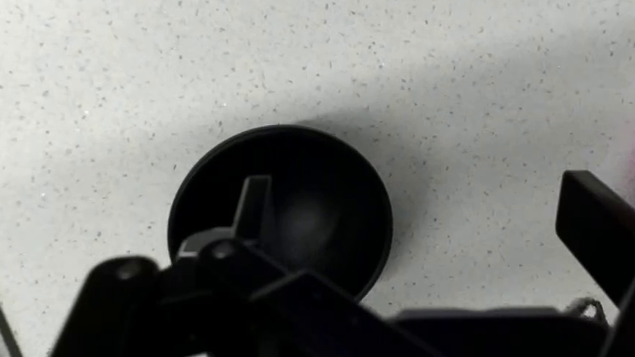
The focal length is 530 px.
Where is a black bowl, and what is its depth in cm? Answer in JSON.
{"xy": [331, 207], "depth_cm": 34.0}
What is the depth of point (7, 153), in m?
0.318
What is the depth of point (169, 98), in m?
0.323
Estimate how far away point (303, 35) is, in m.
0.324
